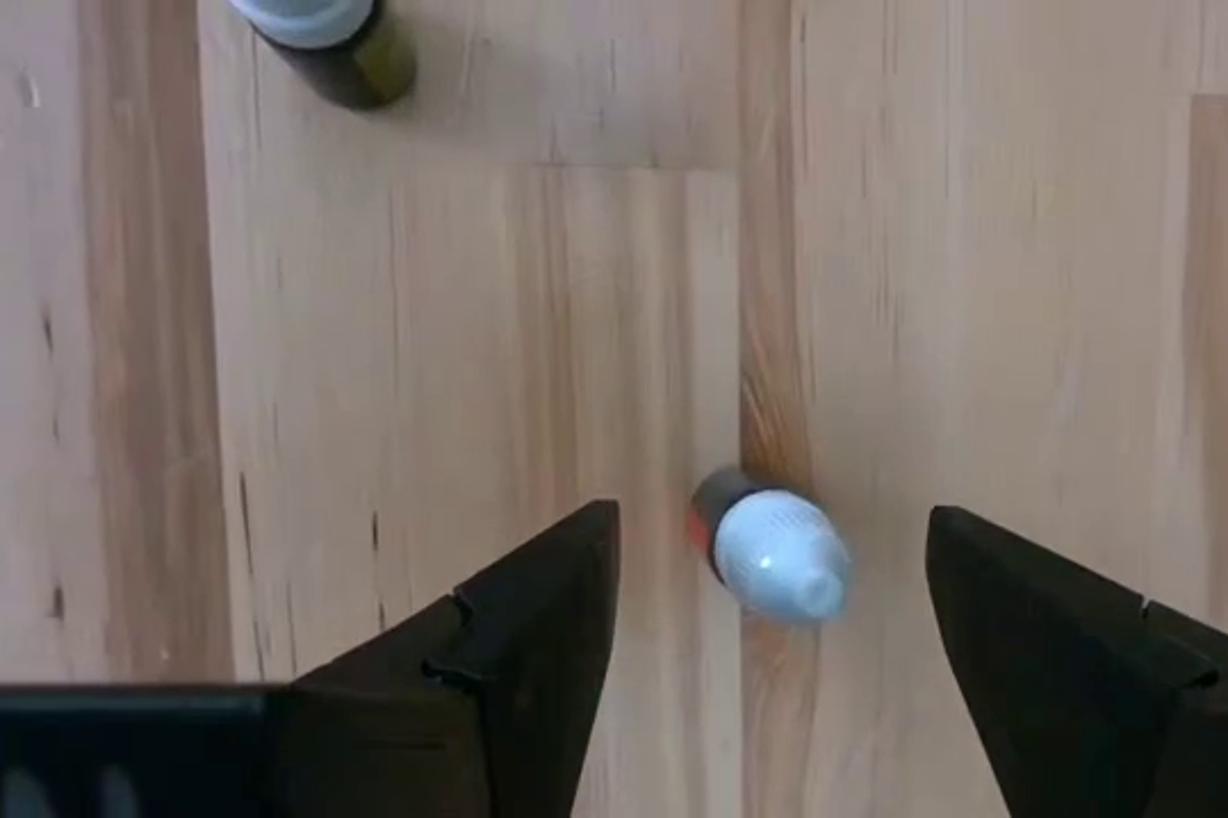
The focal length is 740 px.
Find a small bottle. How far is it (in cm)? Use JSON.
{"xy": [764, 534], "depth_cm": 10.2}
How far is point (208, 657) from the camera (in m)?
0.124
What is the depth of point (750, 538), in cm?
10.3
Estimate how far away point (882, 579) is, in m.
0.146
